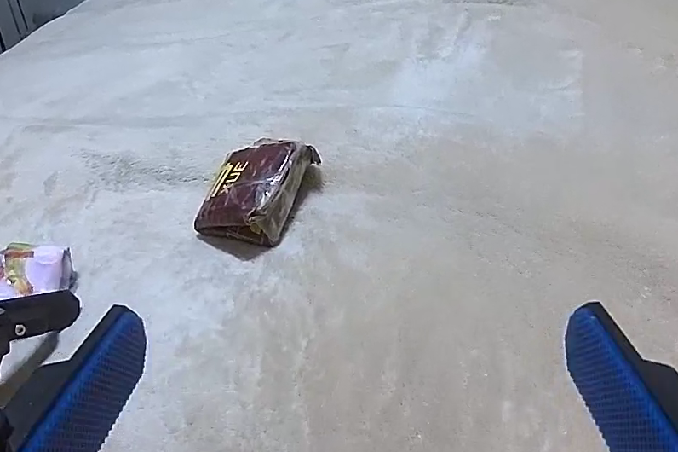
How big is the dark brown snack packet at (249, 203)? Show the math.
Physical span ≈ 5.4 cm
Opposite edges: (232, 237), (282, 141)
Span in the image = √((282 - 232)² + (237 - 141)²) = 108 px
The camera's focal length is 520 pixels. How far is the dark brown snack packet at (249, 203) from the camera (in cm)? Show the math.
Distance = focal length × physical span / span in the image = 520 × 5.4 / 108 = 26.0 cm
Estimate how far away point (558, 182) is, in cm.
26.6
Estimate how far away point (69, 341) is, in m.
0.211
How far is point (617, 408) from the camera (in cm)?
8.2
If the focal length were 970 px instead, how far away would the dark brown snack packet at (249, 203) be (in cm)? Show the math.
Distance = focal length × physical span / span in the image = 970 × 5.4 / 108 = 48.5 cm
